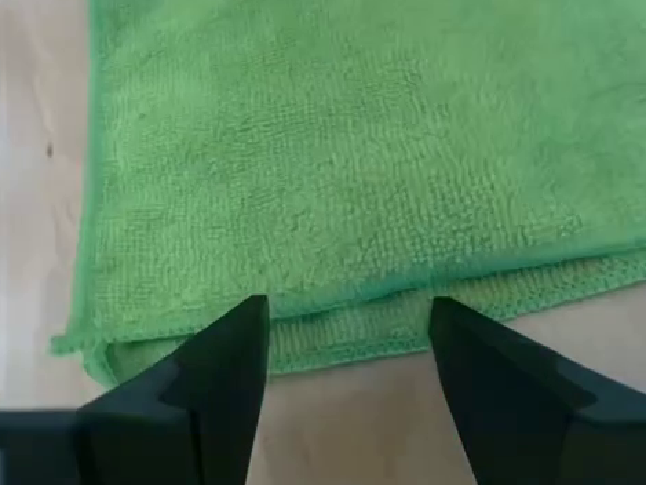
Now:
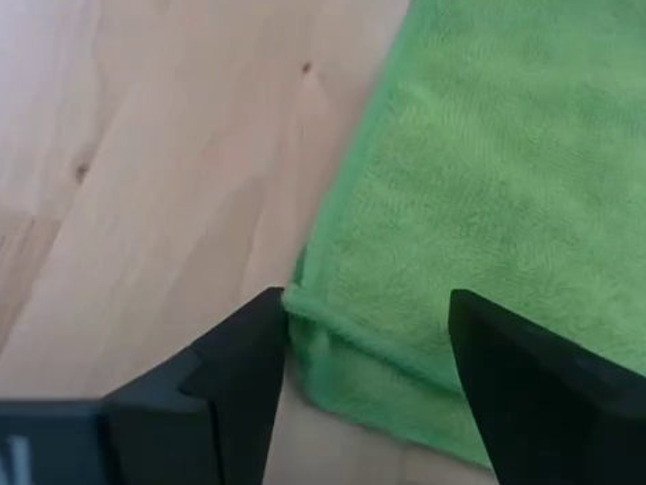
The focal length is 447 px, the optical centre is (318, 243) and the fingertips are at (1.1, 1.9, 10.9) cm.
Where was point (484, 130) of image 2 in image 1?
[197, 78]
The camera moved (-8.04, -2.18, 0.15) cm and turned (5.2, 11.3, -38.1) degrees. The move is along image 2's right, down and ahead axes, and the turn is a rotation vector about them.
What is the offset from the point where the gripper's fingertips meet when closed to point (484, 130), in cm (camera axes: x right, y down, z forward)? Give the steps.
Same point in image 1: (197, 78)
Lens distortion: small
With the camera's turn undone = (197, 78) rotated by (-5.2, -11.3, 38.1) degrees = (230, 46)
Parallax in x = 230 − 484 = -254 px
Pixels from centre = 230 − 318 = -88 px
Depth = (focal length × move right − pixels from centre × move ahead) ÷ parallax = (447 × (-8.04) − (-88) × 0.15) ÷ (-254) = (-3593.88 − (-13.2)) ÷ (-254) = -3580.68 ÷ (-254) = 14.1 cm
Right of the camera = (x − centre x) × depth ÷ focal length = (484 − 318) × 14.1 ÷ 447 = 5.2 cm
Down from the camera = (y − centre y) × depth ÷ focal length = (130 − 243) × 14.1 ÷ 447 = -3.6 cm
From the fingertips = (right, down, depth) − fingertips = (5.2, -3.6, 14.1) − (1.1, 1.9, 10.9) = (4.1, -5.5, 3.2) cm
Between the fingers? no
